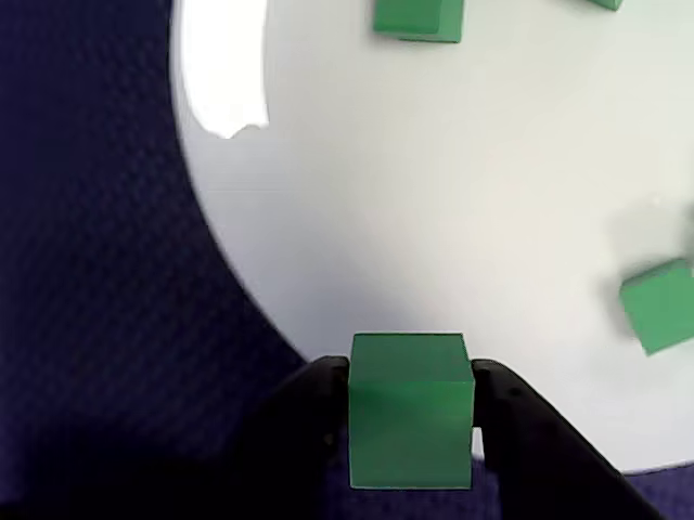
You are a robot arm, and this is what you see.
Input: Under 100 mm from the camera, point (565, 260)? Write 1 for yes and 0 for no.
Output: 0
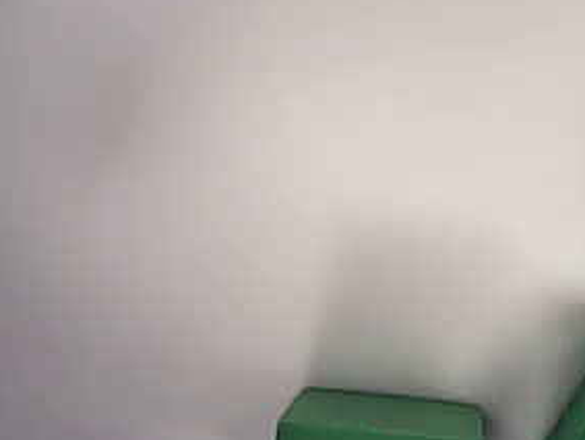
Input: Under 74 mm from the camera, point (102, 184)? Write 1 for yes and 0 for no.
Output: 0
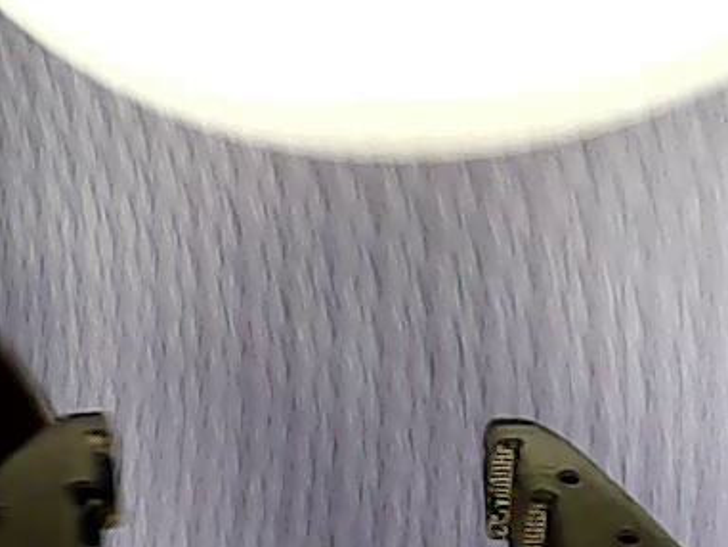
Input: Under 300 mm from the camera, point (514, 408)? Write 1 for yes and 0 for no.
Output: 1
